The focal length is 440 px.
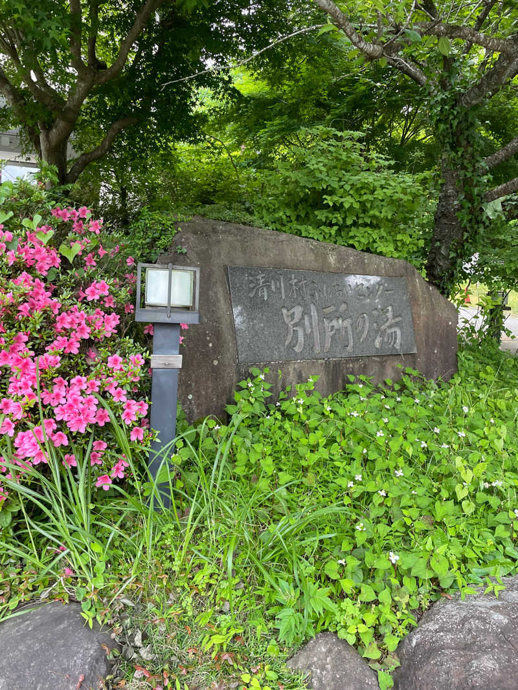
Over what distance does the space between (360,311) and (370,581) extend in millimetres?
2734

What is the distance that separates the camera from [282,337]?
3.82m

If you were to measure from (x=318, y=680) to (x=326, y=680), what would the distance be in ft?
0.11

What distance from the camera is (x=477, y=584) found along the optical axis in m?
2.19

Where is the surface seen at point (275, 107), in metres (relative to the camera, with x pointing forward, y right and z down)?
(8.51, 0.32, -4.63)

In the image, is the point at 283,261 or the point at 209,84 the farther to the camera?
the point at 209,84

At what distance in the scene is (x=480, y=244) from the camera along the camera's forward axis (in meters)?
5.67

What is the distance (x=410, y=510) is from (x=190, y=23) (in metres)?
7.25

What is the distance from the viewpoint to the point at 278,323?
3.80 metres

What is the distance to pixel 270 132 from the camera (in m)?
8.30

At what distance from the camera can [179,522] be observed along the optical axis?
2260 millimetres

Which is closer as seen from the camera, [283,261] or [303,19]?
[283,261]

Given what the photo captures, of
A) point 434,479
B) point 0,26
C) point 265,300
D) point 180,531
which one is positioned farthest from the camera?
point 0,26

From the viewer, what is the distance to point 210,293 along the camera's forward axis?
350cm

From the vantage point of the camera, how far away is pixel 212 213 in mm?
4223

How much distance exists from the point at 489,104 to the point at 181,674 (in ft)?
29.3

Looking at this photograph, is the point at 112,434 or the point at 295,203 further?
the point at 295,203

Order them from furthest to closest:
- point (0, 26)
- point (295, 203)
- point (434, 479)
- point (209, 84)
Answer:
point (209, 84)
point (0, 26)
point (295, 203)
point (434, 479)

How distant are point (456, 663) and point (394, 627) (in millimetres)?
272

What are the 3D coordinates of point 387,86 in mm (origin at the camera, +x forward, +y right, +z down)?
(7930, 2329, -4681)

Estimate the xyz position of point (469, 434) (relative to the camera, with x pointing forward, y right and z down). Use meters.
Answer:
(3.37, 1.62, 0.69)

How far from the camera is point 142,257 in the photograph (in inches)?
132

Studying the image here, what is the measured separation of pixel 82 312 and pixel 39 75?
5535 millimetres
